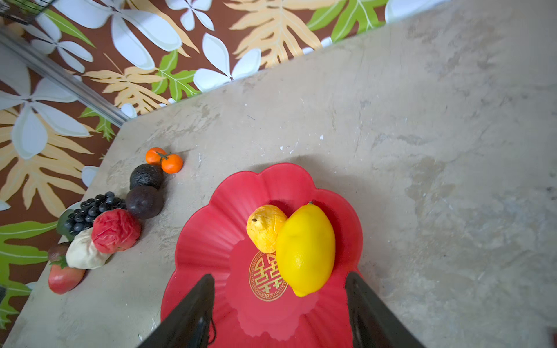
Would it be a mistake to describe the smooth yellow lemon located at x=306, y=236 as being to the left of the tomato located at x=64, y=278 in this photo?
Yes.
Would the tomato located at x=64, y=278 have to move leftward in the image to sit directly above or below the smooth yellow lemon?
No.
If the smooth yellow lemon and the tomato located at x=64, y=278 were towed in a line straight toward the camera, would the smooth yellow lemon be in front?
Yes.
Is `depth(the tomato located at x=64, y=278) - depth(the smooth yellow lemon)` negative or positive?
Positive.
